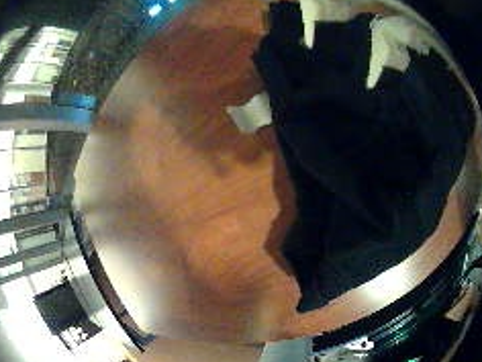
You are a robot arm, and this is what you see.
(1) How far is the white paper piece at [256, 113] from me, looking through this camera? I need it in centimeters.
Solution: 14.7 centimetres.
